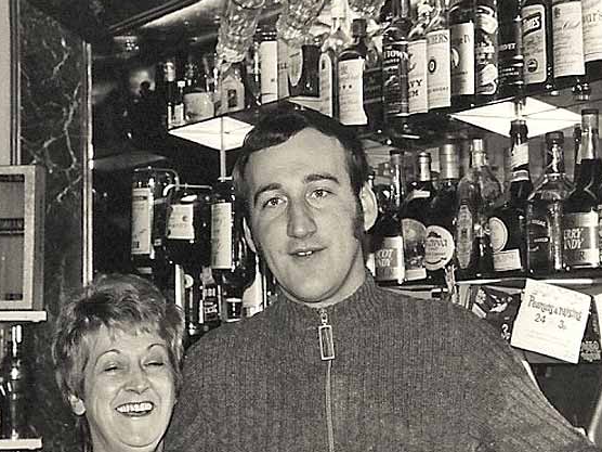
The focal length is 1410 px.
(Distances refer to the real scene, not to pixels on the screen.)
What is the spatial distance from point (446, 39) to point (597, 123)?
375 mm

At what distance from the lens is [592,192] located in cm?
297

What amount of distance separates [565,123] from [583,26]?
47 centimetres

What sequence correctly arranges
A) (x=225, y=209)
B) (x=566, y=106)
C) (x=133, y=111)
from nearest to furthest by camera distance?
(x=566, y=106) < (x=225, y=209) < (x=133, y=111)

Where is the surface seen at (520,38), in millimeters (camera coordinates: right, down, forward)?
(456, -390, 2930)

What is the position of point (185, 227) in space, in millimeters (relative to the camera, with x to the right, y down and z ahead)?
(-341, 3, 4165)

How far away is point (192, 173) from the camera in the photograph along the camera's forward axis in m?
4.39

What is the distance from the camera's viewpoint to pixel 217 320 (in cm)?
413

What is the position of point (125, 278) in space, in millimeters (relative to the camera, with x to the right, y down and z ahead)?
(-331, 98, 2655)

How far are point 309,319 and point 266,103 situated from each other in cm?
124

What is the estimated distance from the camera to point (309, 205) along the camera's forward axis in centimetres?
252

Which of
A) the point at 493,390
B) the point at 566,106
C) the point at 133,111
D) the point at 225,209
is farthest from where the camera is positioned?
the point at 133,111

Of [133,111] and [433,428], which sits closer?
[433,428]

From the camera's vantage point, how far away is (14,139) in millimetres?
4818

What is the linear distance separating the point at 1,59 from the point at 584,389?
2.58m

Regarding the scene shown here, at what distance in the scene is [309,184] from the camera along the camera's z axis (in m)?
2.53

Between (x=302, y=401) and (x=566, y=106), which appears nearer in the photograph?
(x=302, y=401)

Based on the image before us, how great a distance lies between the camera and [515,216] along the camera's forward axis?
10.2 ft

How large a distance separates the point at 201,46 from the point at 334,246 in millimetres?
2210

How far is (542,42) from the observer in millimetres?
2850

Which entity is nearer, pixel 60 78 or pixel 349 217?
pixel 349 217

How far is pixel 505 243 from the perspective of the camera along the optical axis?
3.10 meters

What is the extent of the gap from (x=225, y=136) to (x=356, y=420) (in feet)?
6.23
